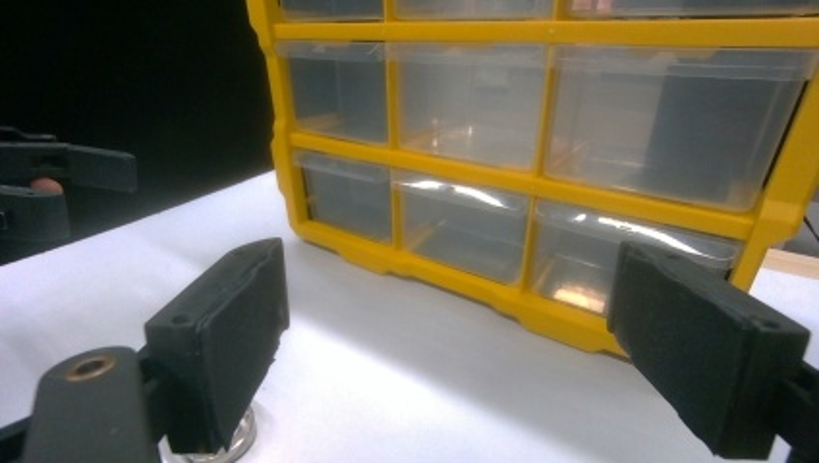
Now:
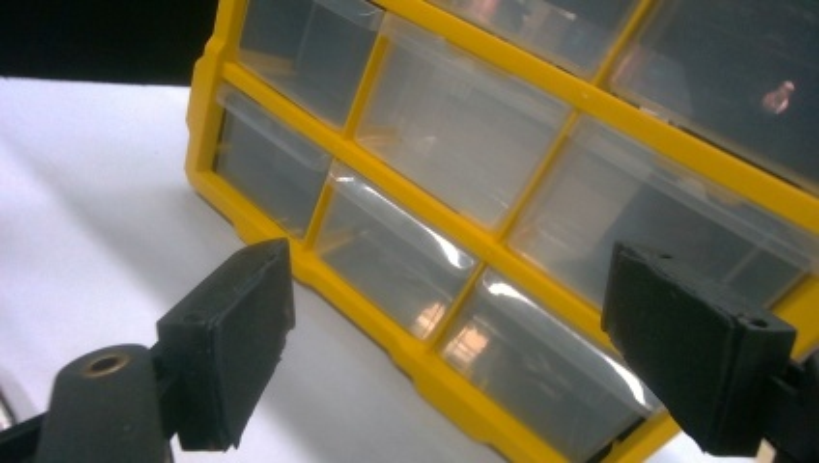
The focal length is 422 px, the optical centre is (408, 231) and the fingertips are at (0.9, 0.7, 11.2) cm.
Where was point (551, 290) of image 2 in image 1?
[606, 197]
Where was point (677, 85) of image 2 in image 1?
out of view
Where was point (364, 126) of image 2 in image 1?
[403, 134]
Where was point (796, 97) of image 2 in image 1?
out of view
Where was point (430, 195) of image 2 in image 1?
[473, 164]
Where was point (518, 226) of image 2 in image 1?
[550, 158]
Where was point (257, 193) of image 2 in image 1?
[348, 222]
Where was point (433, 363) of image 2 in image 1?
[530, 300]
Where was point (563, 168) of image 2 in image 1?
[574, 99]
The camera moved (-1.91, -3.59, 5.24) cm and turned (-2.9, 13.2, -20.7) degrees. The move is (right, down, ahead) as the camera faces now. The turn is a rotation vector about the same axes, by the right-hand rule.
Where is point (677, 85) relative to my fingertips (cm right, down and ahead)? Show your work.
Match in image 1: out of view, so can't triangulate
Depth ≈ 18.6 cm
Right of the camera ≈ 12.0 cm
Down from the camera ≈ -6.5 cm
From the fingertips = (right, down, depth) − fingertips = (12.0, -6.5, 18.6) − (0.9, 0.7, 11.2) = (11.1, -7.2, 7.4) cm
Would closing now pinch that exact spot? no
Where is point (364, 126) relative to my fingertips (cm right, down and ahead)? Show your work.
Match in image 1: (403, 134)
Lens distortion: small
Without the rotation = (403, 134) rotated by (2.9, -13.2, 20.7) degrees = (346, 96)
Shift in y = 96 − 126 = -30 px
Pixels from centre = 96 − 231 = -135 px
Depth = (focal length × move down − pixels from centre × move ahead) ÷ shift = (422 × (-3.59) − (-135) × 5.24) ÷ (-30) = (-1514.98 − (-707.4)) ÷ (-30) = -807.58 ÷ (-30) = 26.9 cm
Right of the camera = (x − centre x) × depth ÷ focal length = (364 − 408) × 26.9 ÷ 422 = -2.8 cm
Down from the camera = (y − centre y) × depth ÷ focal length = (126 − 231) × 26.9 ÷ 422 = -6.7 cm
From the fingertips = (right, down, depth) − fingertips = (-2.8, -6.7, 26.9) − (0.9, 0.7, 11.2) = (-3.7, -7.4, 15.7) cm
Would closing now pinch that exact spot? no
